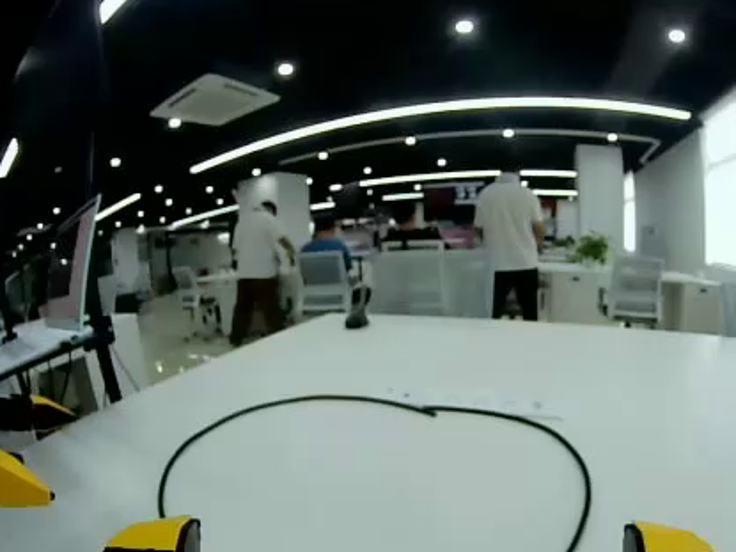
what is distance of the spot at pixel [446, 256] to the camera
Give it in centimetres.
131.4

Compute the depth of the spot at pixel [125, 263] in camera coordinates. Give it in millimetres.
5285

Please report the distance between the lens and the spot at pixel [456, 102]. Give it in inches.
153.9

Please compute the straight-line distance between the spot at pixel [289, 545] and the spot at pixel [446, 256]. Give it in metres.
1.157

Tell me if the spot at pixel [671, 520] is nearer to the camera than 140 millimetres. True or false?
false

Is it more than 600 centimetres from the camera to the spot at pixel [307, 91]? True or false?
false

